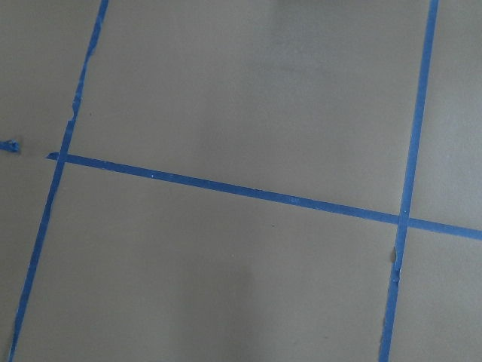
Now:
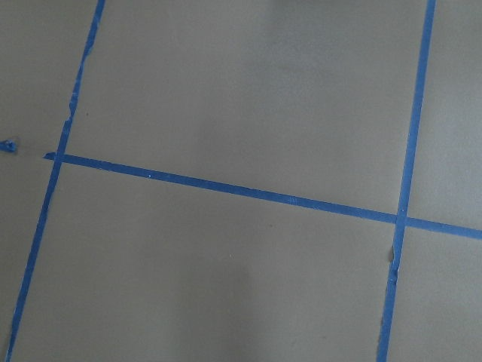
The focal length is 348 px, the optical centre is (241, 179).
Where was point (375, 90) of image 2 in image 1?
[377, 91]
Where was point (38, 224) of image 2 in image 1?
[40, 224]
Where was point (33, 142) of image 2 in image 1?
[36, 142]
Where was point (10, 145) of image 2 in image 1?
[14, 145]
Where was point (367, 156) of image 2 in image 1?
[370, 157]
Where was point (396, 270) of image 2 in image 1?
[398, 271]
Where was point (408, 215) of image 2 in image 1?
[410, 216]
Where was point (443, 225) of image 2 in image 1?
[445, 226]
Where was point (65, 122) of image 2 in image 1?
[69, 122]
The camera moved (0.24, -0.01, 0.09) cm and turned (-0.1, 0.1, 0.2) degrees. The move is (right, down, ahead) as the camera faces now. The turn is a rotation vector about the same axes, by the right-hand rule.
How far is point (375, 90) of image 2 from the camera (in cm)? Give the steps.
Match in image 1: (377, 91)
Lens distortion: small
With the camera's turn undone = (377, 91) rotated by (0.1, -0.1, -0.2) degrees = (376, 90)
Shift in x = 376 − 375 = 1 px, too small to triangulate
Depth by eye ≈ 40.8 cm
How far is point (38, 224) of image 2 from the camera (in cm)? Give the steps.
Match in image 1: (40, 224)
Lens distortion: small
With the camera's turn undone = (40, 224) rotated by (0.1, -0.1, -0.2) degrees = (39, 224)
Shift in x = 39 − 38 = 1 px, too small to triangulate
Depth by eye ≈ 40.9 cm
